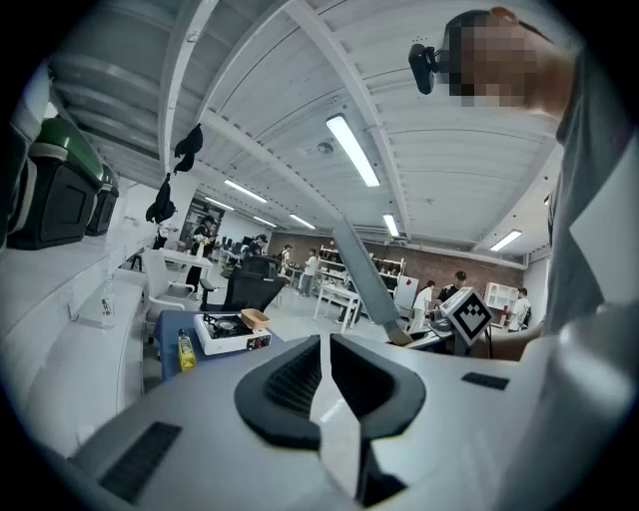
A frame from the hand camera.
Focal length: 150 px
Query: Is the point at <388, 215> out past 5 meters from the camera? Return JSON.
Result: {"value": false}
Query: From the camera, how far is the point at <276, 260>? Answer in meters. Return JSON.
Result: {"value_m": 1.13}
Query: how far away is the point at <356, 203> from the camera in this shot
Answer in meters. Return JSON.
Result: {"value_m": 3.62}
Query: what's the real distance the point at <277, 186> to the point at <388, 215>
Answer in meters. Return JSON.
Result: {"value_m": 2.89}
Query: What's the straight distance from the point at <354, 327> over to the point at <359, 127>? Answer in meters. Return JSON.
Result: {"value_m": 3.59}
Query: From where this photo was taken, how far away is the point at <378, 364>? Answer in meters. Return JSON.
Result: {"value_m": 0.06}
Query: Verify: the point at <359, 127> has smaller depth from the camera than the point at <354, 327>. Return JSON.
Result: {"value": true}
